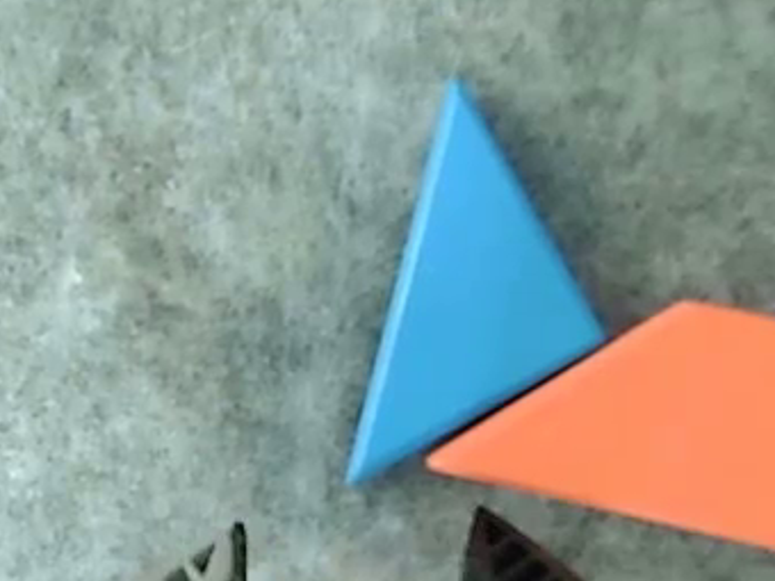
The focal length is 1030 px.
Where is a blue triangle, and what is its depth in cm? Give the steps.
Location: (472, 304)
Edges: (395, 278), (602, 333)
Apparent size = √((602 - 395)² + (333 - 278)²) = 214 px
Actual size ≈ 2.4 cm
Depth = focal length × actual size / apparent size = 1030 × 2.4 / 214 = 11.6 cm
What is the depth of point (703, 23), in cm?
11.4
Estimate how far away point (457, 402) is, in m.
0.12
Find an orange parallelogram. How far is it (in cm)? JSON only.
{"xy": [769, 427], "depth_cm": 11.2}
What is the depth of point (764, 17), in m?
0.11
